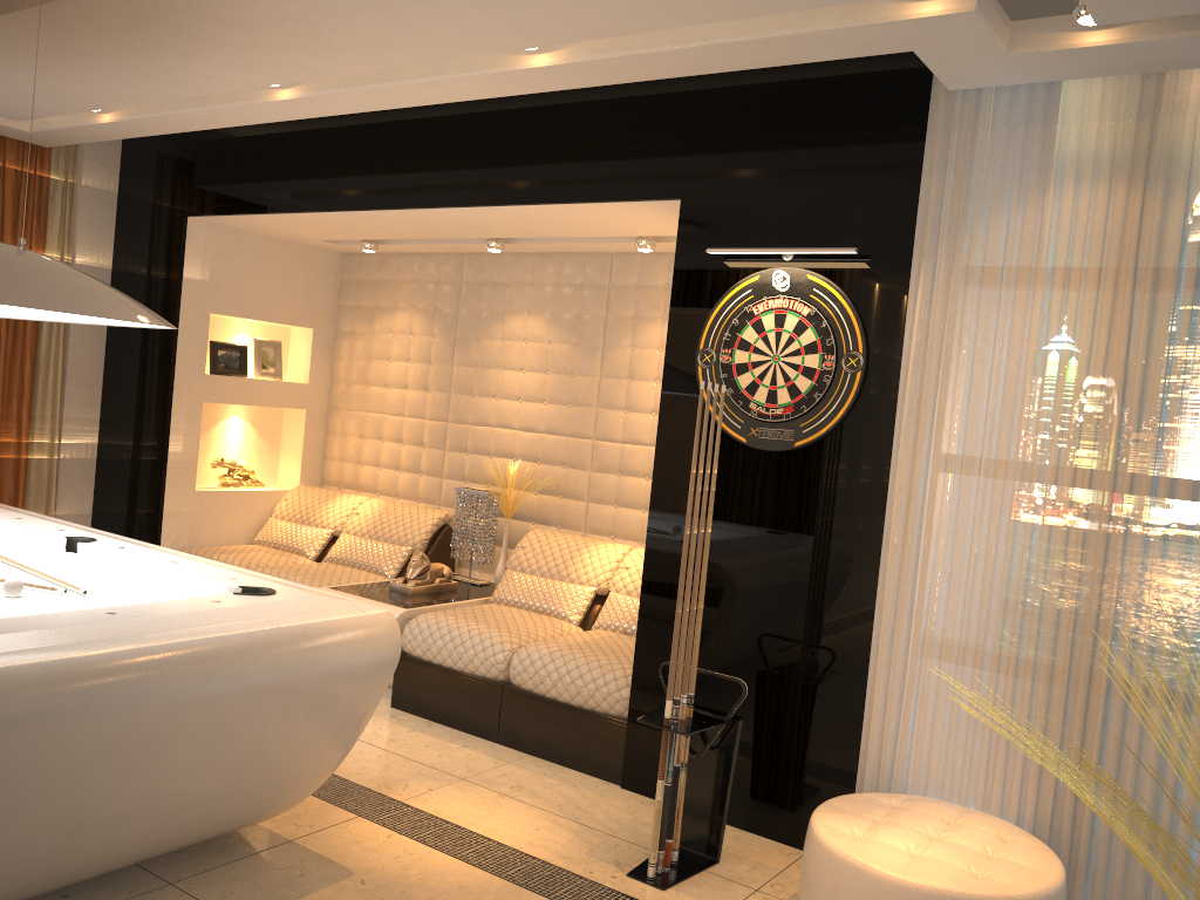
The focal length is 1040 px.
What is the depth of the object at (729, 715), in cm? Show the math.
Endpoints: (663, 662), (706, 751)
Actual size ≈ 33.3 cm
Size in the image = √((706 - 663)² + (751 - 662)²) = 99 px
Depth = focal length × actual size / size in the image = 1040 × 33.3 / 99 = 349.8 cm
